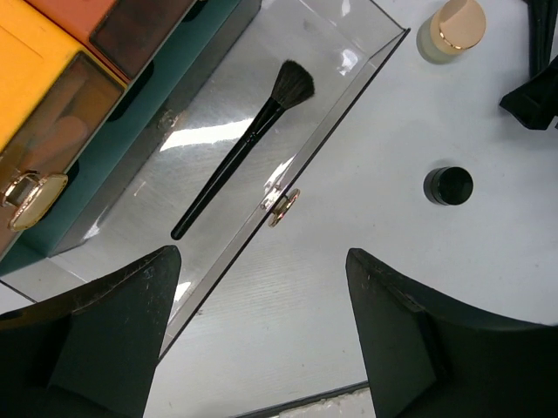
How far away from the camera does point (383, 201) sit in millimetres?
415

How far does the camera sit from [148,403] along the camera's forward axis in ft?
1.317

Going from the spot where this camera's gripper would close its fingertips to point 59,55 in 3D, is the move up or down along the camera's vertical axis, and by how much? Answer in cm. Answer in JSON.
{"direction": "up", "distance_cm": 8.8}

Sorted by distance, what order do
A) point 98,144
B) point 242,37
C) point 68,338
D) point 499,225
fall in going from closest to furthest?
point 68,338 → point 98,144 → point 242,37 → point 499,225

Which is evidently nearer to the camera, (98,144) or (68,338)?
(68,338)

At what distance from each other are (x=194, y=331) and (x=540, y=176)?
478 mm

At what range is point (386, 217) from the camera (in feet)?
1.366

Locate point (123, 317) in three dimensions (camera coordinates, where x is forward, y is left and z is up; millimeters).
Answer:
(95, 43, -29)

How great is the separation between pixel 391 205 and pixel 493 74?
0.208 metres

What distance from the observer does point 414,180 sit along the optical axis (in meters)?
0.417

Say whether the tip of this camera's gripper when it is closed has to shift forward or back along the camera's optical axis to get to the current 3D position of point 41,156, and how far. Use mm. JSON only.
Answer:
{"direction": "forward", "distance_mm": 34}

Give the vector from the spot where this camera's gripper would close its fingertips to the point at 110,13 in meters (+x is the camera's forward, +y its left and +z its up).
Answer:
(0.006, 0.071, 0.110)

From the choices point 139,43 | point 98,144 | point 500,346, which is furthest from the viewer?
point 98,144

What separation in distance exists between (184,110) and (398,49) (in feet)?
0.862

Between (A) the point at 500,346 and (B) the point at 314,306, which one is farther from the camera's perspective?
(B) the point at 314,306

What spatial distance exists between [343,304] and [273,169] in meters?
0.185

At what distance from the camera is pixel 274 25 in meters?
0.385

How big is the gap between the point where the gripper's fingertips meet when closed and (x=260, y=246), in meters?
0.254

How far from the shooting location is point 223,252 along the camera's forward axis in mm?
398

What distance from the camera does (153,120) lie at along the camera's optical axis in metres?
0.328

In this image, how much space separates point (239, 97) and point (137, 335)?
330 millimetres

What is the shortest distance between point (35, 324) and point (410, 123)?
426 millimetres

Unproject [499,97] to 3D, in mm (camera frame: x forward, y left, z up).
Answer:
(421, -280, 147)

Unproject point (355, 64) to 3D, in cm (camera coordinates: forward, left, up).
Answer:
(39.9, -9.4, 17.7)

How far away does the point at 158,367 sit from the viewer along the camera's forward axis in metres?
0.400

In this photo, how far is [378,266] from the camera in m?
0.116

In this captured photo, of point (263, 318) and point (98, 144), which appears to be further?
point (263, 318)
